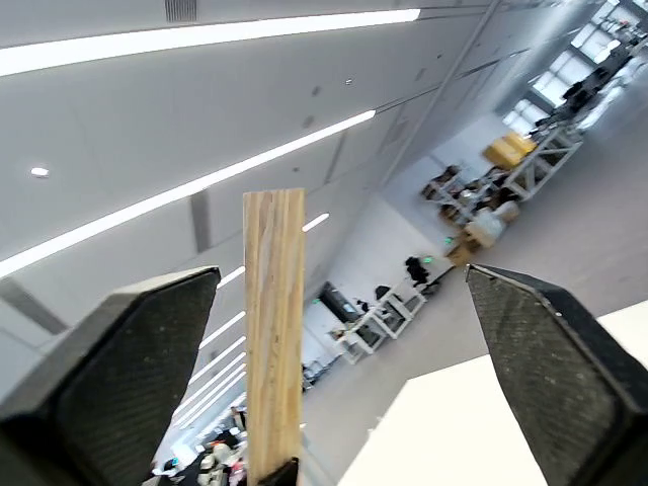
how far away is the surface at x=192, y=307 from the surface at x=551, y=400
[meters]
~0.087 metres.
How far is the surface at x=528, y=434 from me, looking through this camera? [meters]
~0.071 metres.
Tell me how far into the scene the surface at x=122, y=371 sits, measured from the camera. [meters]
~0.058 metres.
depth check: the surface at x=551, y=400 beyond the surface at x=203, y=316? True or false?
False.
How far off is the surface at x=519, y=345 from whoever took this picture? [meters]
~0.072 metres.
